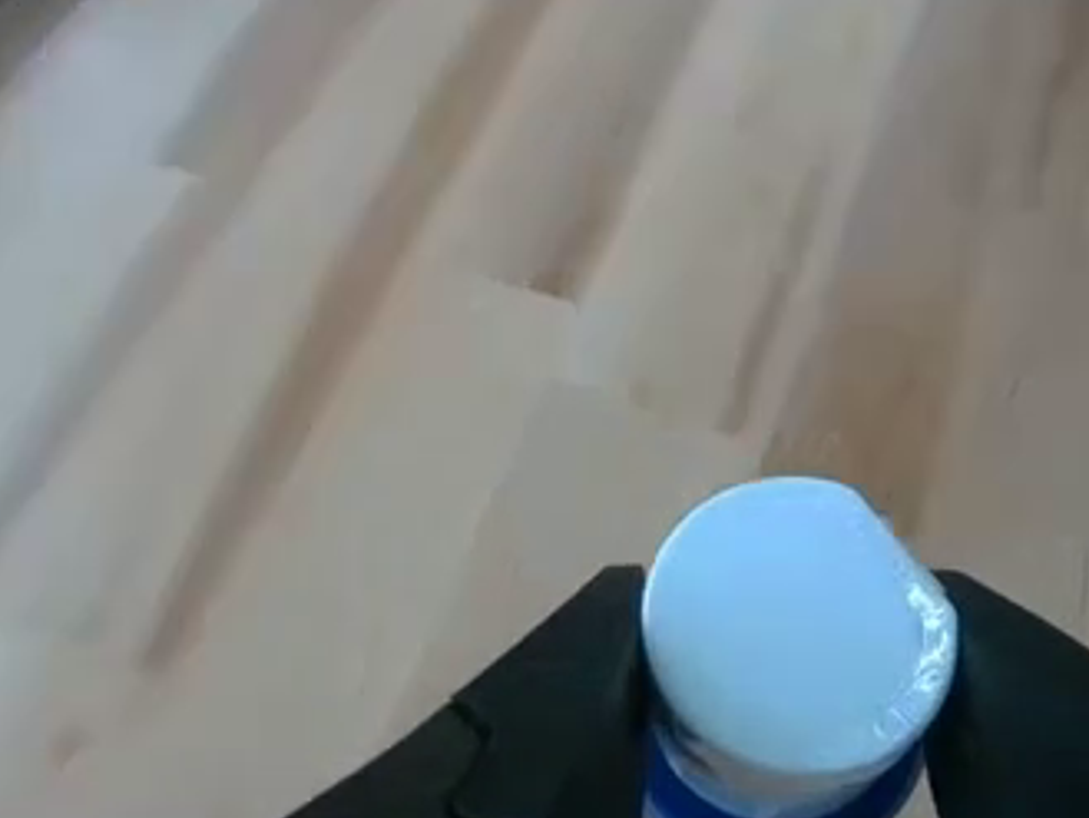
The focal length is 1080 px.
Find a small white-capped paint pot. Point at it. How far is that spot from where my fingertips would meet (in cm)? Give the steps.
Where the fingertips would meet: pixel (787, 640), depth ≈ 11.0 cm
Small white-capped paint pot: pixel (796, 614), depth ≈ 8.9 cm
Forward = object depth - fingertip depth = 8.9 - 11.0 = -2.1 cm
Right of the fingertips ≈ -0.1 cm
Down from the fingertips ≈ -0.6 cm
Total distance = √(forward² + right² + down²) = √((-2.1)² + (-0.1)² + (-0.6)²) = 2.2 cm
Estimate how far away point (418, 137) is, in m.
0.28
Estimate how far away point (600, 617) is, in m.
0.09
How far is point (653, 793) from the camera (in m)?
0.10
